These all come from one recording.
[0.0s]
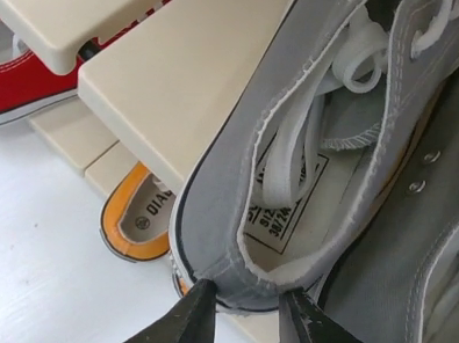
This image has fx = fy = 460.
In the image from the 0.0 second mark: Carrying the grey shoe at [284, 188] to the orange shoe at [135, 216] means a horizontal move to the left in the frame.
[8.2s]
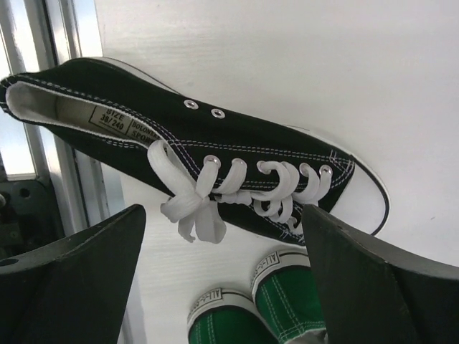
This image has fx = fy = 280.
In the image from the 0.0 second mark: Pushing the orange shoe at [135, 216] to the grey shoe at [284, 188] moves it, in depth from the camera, closer
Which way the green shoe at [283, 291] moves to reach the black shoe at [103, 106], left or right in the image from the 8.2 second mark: left.
